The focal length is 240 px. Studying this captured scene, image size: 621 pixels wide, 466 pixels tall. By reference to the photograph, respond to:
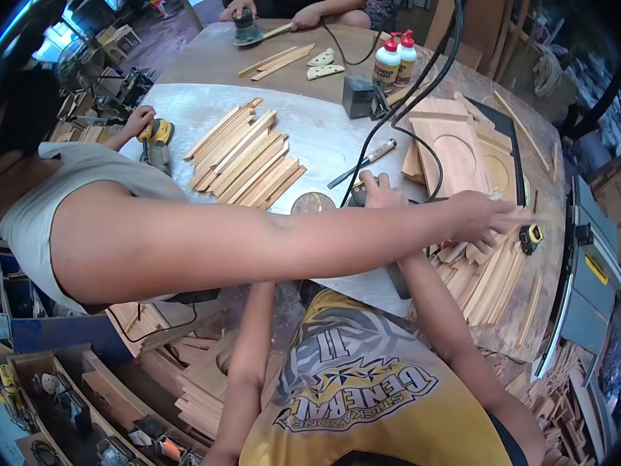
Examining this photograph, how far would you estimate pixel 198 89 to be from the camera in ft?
2.242

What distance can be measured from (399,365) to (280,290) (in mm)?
1132

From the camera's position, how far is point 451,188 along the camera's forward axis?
16.59 inches

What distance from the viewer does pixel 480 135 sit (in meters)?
0.534

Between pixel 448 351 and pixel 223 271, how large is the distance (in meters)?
0.370

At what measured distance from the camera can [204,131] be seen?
650 millimetres

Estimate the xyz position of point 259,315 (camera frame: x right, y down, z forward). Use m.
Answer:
(-0.100, 0.161, 0.443)

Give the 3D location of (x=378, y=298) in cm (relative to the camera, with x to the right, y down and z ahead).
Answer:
(16.1, 15.3, 53.3)

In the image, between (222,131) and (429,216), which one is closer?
(429,216)

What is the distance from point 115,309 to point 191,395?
0.564 meters

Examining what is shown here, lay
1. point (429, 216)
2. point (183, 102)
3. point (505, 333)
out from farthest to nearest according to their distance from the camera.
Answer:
point (183, 102), point (505, 333), point (429, 216)

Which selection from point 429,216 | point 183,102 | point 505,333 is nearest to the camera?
point 429,216

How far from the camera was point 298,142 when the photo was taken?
616mm

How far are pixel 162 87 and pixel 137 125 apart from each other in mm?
368

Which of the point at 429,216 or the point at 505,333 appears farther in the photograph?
the point at 505,333

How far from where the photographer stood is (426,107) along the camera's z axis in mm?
446

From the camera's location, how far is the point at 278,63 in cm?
66.5

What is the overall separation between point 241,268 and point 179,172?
0.578m

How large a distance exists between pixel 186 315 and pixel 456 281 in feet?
3.861

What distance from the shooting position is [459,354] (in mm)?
291

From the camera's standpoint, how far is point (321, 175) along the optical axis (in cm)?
59.4

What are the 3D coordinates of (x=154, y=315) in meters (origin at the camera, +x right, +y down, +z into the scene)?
(-0.710, 0.366, 0.870)
